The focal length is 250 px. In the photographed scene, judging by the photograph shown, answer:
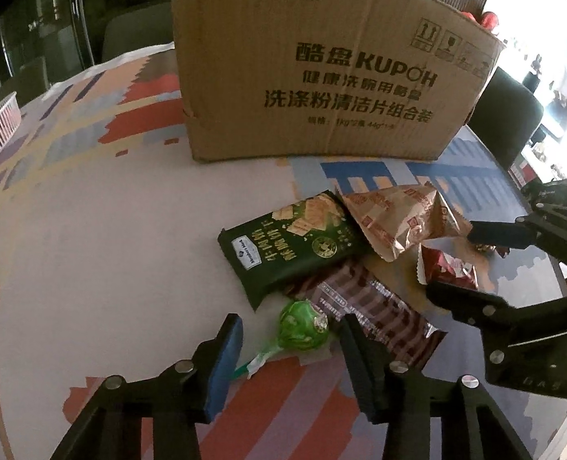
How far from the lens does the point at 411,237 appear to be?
12.7 centimetres

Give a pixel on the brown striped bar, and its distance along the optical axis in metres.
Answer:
[375, 309], 0.127 metres

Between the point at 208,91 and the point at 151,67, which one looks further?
the point at 151,67

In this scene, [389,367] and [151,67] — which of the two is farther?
[151,67]

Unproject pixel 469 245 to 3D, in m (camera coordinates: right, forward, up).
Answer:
(0.157, 0.170, -0.009)

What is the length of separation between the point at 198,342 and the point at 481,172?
342 millimetres

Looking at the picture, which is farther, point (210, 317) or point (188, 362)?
point (210, 317)

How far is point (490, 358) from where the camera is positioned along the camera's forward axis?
0.238 feet

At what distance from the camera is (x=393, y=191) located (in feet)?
0.492

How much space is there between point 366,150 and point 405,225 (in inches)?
3.86

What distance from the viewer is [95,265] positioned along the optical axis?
0.133 m

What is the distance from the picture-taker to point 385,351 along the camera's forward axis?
3.15 inches

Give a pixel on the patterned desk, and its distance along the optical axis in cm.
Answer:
(90,232), 14.6 cm

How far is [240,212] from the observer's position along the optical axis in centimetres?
16.4

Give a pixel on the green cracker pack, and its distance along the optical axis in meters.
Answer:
(290,244), 0.137 meters

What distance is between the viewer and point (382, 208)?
13.9 cm

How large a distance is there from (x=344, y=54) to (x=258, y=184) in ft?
0.353

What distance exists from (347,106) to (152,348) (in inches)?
7.68

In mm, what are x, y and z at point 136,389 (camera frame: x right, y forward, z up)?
(-50, 61, -52)

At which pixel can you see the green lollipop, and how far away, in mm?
[304,331], 106 mm

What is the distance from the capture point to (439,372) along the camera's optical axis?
115mm

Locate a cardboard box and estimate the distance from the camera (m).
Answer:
(318, 73), 0.132 m
